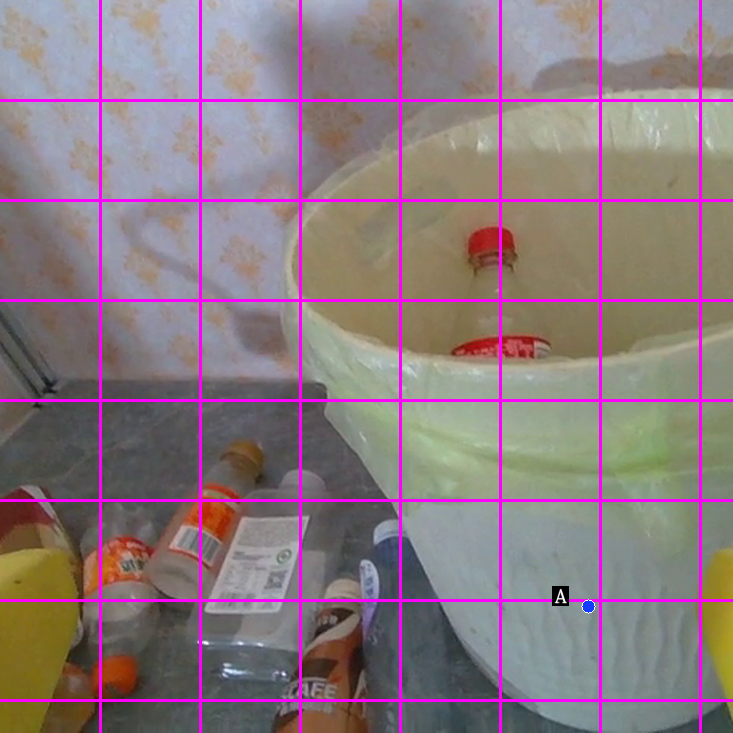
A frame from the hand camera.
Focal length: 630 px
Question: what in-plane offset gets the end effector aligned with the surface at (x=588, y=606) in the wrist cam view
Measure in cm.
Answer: right by 8.9; down by 15.2

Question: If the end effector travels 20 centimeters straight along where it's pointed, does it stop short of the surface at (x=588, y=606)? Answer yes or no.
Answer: No.

